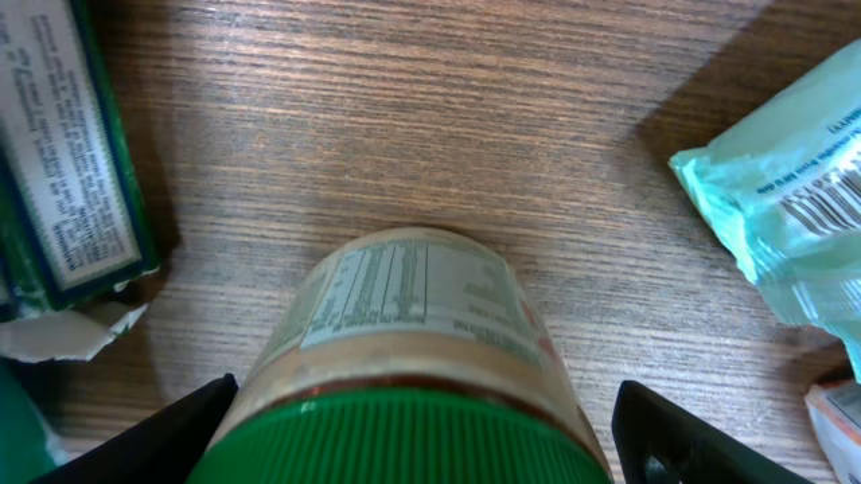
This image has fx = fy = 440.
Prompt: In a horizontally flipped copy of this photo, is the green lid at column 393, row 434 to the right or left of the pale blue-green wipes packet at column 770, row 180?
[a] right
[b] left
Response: a

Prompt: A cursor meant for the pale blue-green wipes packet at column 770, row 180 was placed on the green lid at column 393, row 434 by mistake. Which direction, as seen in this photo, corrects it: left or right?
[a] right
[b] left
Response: a

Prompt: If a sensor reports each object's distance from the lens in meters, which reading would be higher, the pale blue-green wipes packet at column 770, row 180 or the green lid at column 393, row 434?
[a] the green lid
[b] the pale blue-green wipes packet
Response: b

